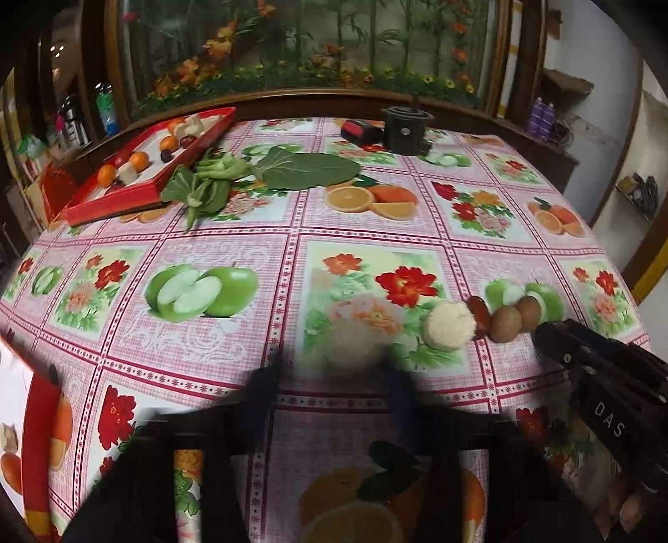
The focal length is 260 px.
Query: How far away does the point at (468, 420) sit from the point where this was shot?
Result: Looks like 0.067 meters.
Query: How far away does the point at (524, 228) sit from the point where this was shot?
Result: Looks like 0.210 meters.
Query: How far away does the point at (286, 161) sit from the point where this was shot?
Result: Looks like 0.262 meters.
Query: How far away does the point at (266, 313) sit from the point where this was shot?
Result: Looks like 0.144 meters.
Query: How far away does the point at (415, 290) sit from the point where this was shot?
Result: Looks like 0.159 meters.
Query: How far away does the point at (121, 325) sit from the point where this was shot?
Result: Looks like 0.133 meters.
